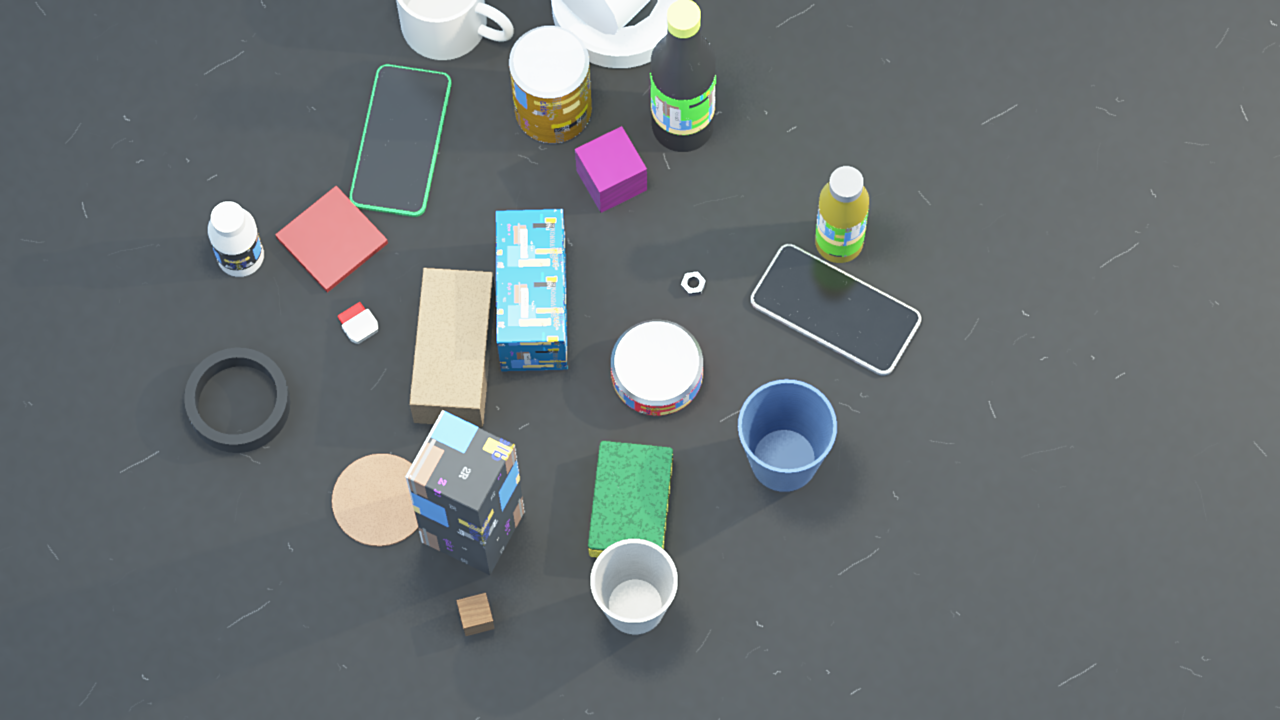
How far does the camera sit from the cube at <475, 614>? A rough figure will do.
Approximately 2.9 m.

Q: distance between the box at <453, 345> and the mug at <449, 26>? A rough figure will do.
Best guess: 0.3 m.

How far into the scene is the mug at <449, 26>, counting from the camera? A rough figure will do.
The depth is 3.0 m.

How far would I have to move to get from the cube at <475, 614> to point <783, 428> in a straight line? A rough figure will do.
~0.3 m

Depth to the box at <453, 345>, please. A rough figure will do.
Maybe 2.9 m.

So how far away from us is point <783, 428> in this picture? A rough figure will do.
The camera is 2.9 m from point <783, 428>.

